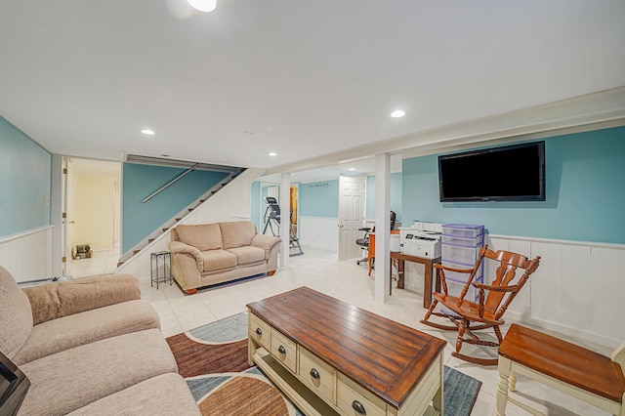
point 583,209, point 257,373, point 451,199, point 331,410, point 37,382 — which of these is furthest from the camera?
point 451,199

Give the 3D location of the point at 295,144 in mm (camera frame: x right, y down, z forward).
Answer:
(-231, -864, 3207)

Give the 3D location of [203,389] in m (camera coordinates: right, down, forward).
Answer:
(-0.78, 1.29, 1.70)

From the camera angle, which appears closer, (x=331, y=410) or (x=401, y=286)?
(x=331, y=410)

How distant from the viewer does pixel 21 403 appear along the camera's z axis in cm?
99

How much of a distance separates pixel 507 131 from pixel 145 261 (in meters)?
5.24

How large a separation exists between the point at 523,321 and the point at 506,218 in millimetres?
1170

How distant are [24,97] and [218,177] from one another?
146 inches

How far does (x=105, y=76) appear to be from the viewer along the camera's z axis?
5.03ft

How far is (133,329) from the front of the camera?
1.65m

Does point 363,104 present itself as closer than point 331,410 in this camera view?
No

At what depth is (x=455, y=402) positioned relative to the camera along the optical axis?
1.62 metres

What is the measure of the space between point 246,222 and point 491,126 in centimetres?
417

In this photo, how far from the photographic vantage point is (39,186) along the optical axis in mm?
3248

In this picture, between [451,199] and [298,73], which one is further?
[451,199]

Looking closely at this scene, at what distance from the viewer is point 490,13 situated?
1032 mm

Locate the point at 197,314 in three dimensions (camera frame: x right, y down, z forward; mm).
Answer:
(-1376, 1282, 2848)

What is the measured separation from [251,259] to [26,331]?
2795 mm

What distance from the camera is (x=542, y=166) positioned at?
2.44 meters

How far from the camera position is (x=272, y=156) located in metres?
4.06

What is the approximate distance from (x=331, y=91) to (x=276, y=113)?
2.04 ft

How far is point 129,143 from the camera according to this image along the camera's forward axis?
10.4 ft

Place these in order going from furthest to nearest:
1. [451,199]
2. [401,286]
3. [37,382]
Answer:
1. [401,286]
2. [451,199]
3. [37,382]
